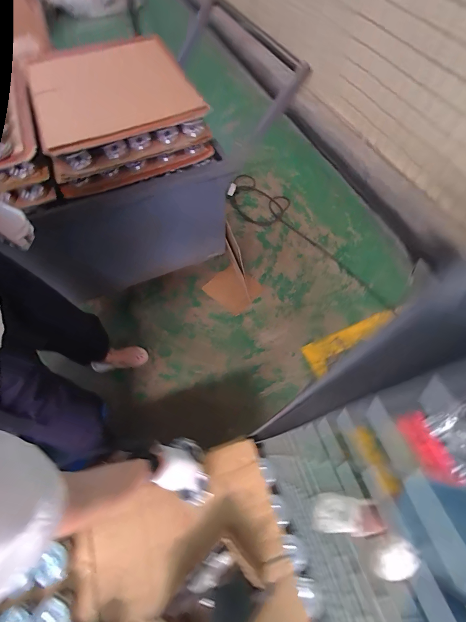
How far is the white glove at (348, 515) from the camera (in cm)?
98.6
